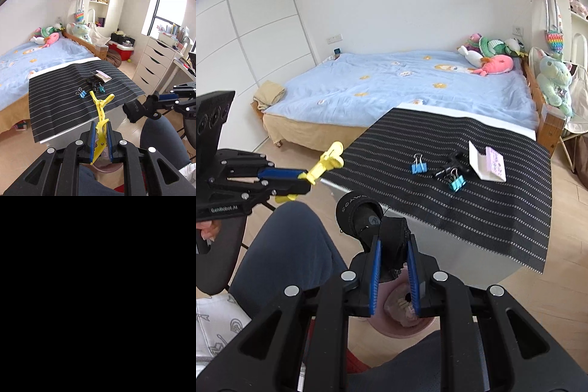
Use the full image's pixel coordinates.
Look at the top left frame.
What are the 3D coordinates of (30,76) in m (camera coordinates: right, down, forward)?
(-0.324, -0.110, 0.354)

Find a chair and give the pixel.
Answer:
(193, 135)

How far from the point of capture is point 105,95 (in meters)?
0.316

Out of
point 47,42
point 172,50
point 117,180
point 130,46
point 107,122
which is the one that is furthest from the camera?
point 130,46

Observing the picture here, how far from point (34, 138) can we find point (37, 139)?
0.010 meters

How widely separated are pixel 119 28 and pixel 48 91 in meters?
1.977

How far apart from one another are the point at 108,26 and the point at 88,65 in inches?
57.50

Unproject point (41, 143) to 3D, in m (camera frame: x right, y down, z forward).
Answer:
(-0.147, 0.114, 0.187)

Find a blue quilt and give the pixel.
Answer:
(24, 63)

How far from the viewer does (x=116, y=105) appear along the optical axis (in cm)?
29.5

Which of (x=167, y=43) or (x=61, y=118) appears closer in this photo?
(x=61, y=118)

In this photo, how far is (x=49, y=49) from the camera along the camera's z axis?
0.768m

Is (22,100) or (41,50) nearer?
(22,100)

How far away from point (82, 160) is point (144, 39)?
182.4cm

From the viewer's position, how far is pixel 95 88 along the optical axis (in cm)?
30.9

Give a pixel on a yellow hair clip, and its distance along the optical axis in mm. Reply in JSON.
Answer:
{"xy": [100, 108], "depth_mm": 136}

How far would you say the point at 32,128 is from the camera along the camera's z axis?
20.7 centimetres

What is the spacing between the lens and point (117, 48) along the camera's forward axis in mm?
1459

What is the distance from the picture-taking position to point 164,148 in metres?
0.212

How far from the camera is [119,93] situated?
1.097 ft
